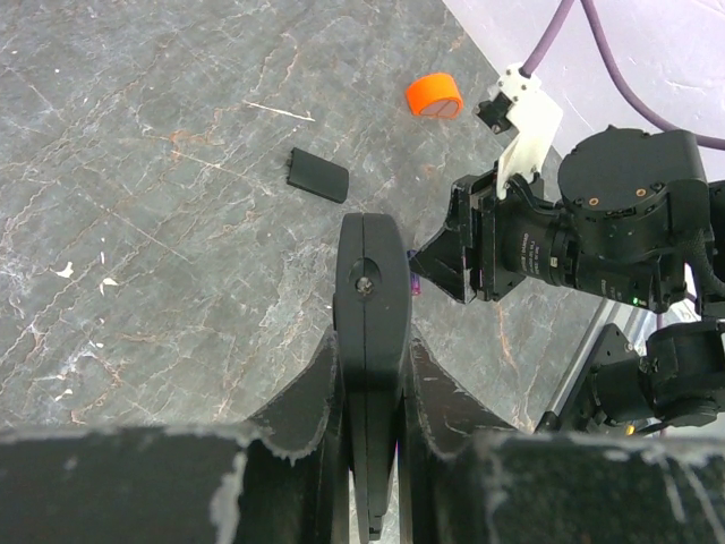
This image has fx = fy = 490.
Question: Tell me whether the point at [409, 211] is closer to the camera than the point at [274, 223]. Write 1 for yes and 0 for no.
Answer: 0

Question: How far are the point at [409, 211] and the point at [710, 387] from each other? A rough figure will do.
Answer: Straight-line distance, the point at [409, 211] to the point at [710, 387]: 12 inches.

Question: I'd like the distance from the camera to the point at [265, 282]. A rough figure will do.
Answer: The point at [265, 282] is at a depth of 15 inches.

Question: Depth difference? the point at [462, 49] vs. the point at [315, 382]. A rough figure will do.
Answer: The distance from the camera to the point at [462, 49] exceeds that to the point at [315, 382] by 22 inches.

